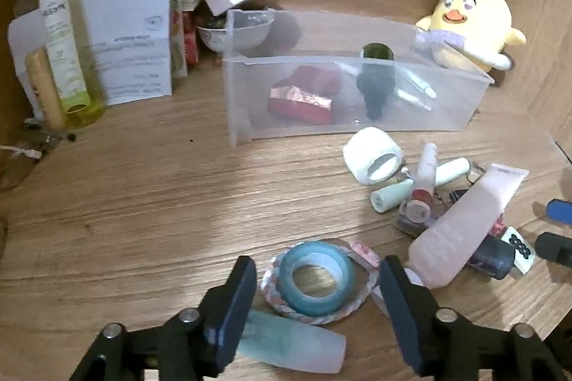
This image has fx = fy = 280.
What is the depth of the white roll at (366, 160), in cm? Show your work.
Physical size ≈ 3.8 cm
Edges: (352, 174), (391, 138)
Size in pixels = √((391 - 352)² + (174 - 138)²) = 53 px
Distance from the camera = focal length × physical size / size in pixels = 280 × 3.8 / 53 = 20.1 cm
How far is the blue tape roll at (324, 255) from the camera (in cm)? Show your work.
Physical size ≈ 4.1 cm
Edges: (278, 279), (353, 279)
Size in pixels = 353 - 278 = 75 px
Distance from the camera = focal length × physical size / size in pixels = 280 × 4.1 / 75 = 15.3 cm
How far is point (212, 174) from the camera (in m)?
0.197
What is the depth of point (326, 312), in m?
0.136
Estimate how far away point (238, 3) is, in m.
0.275
